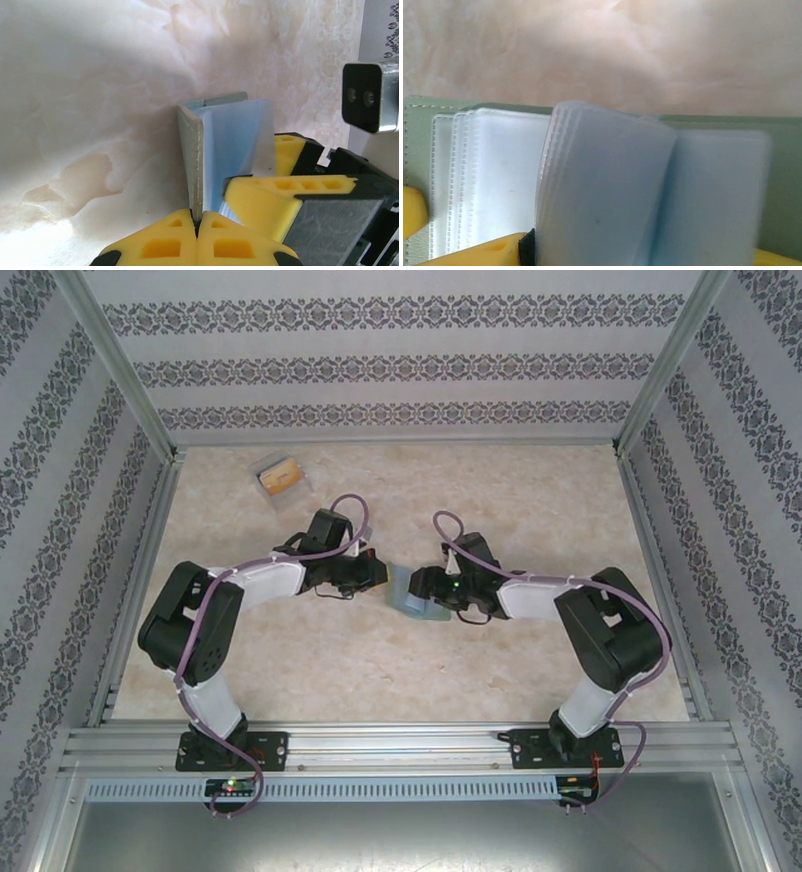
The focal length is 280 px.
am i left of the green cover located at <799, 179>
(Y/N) Y
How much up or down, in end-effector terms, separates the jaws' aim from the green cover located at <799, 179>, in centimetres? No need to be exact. 3 cm up
